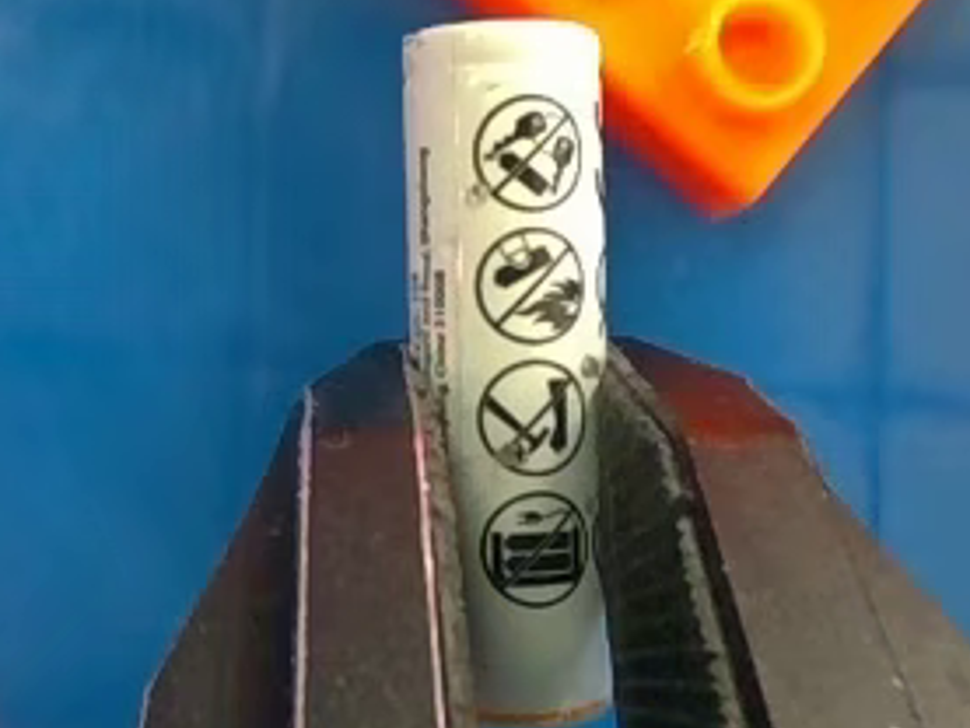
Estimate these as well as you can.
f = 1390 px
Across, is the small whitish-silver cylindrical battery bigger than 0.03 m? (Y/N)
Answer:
N
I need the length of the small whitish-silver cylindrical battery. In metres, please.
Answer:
about 0.047 m
